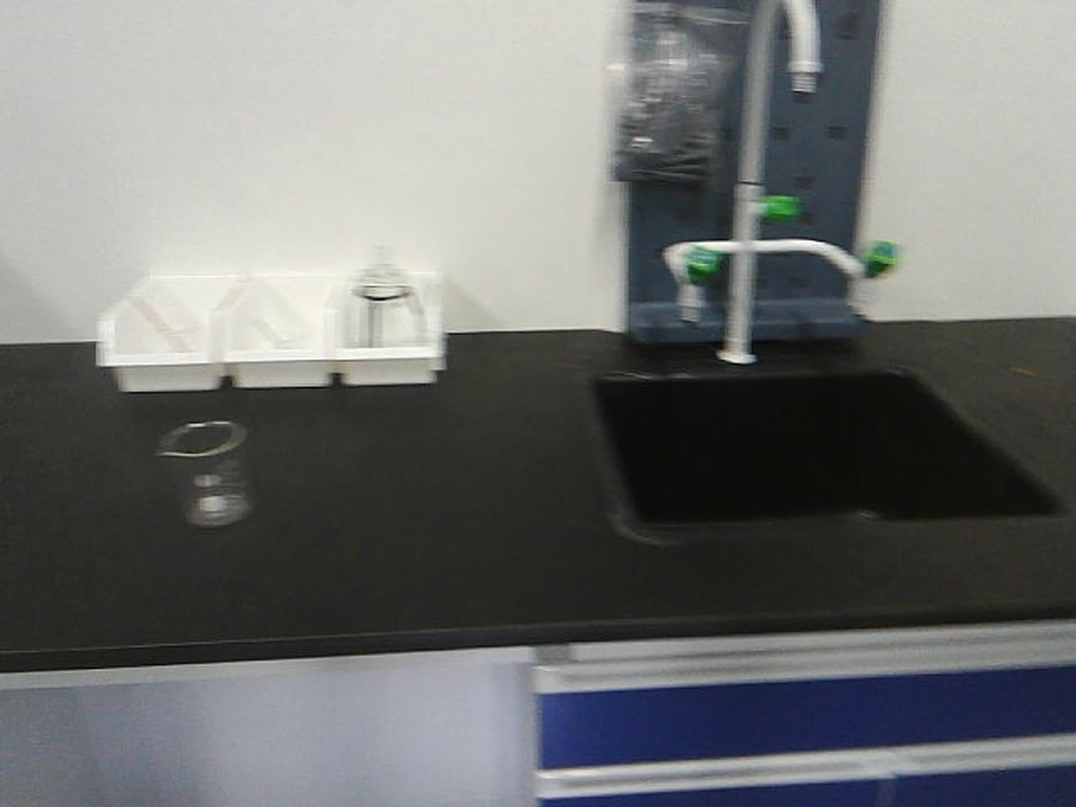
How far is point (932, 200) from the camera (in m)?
1.448
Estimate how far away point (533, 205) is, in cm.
138.7
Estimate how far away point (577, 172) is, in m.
1.350
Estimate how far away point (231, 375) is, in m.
1.233
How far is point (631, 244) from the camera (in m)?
1.388
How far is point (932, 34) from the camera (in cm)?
133.9
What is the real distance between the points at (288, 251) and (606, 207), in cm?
53.2
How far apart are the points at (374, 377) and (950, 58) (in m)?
1.060
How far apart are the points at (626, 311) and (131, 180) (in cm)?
82.2
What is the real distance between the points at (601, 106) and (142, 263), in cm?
78.8
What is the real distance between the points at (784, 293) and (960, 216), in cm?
34.3
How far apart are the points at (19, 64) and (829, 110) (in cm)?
124.3
